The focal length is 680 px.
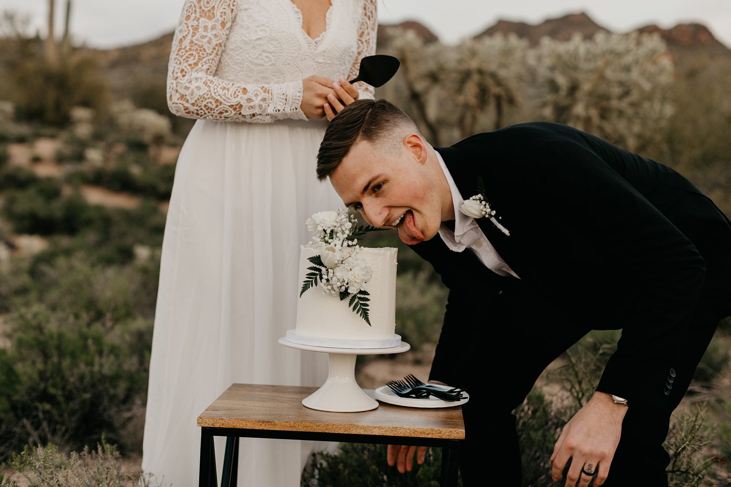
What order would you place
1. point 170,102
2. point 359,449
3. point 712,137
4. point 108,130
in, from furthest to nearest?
point 108,130, point 712,137, point 359,449, point 170,102

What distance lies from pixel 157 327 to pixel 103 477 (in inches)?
22.8

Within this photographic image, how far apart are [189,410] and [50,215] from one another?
1030 cm

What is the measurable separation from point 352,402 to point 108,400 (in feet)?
9.07

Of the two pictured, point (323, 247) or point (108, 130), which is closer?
point (323, 247)

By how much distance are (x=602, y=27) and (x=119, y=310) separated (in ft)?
112

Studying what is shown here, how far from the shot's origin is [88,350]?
15.6 ft

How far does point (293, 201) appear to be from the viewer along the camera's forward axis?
2664 millimetres

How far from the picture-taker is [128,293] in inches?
286

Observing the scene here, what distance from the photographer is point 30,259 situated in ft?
31.2

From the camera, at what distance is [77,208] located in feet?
39.6

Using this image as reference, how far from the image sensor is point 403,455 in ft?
7.92

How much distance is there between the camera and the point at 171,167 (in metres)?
15.8

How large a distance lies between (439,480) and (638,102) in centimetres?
944

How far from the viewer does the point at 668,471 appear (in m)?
2.50

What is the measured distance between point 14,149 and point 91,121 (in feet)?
13.1

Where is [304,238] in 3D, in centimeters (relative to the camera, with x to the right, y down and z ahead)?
(-24, -2, 270)

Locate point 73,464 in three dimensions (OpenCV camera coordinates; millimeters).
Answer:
(-1056, 801, 2465)

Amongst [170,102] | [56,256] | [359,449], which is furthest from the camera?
[56,256]

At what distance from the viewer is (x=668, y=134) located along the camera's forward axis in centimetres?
1199

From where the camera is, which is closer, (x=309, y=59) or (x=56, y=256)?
(x=309, y=59)

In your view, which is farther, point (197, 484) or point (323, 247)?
point (197, 484)

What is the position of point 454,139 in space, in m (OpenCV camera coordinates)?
(1.80, -2.11, 13.81)
